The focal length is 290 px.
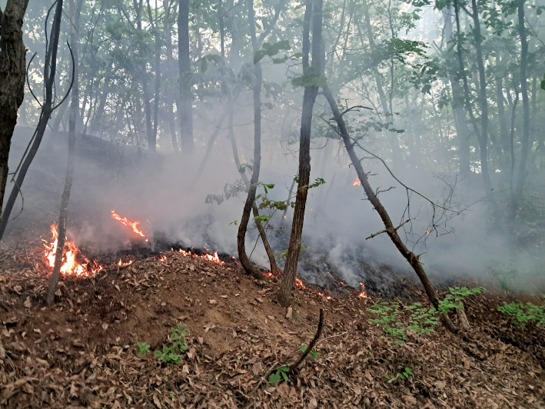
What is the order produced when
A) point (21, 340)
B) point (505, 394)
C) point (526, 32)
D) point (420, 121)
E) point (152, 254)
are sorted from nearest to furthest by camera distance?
point (21, 340) < point (505, 394) < point (152, 254) < point (526, 32) < point (420, 121)

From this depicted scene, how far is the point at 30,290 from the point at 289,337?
4.78m

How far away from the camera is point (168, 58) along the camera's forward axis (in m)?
20.3

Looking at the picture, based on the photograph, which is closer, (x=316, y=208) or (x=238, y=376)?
(x=238, y=376)

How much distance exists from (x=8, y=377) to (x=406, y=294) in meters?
9.79

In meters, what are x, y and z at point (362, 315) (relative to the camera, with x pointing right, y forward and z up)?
(2.31, 7.45, -2.86)

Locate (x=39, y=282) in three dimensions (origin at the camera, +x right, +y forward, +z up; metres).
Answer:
(-4.44, 5.51, -1.49)

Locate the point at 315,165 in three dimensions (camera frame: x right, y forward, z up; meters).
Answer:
(4.36, 29.37, 3.92)

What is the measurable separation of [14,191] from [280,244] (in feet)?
28.7

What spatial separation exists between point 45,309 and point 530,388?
8376 mm

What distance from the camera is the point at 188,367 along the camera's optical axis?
4185mm

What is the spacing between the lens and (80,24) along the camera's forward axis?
1880 cm

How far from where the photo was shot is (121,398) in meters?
3.55

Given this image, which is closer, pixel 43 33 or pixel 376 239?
pixel 376 239

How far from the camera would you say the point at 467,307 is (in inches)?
330

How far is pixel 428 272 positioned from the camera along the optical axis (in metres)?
11.5

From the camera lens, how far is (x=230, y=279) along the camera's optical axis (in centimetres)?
701

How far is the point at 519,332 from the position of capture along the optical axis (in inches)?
276

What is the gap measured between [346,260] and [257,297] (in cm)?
568

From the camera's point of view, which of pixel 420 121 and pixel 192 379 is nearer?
pixel 192 379

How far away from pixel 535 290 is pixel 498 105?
15.4 meters

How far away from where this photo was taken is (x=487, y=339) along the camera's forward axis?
673cm

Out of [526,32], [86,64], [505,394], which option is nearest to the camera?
[505,394]
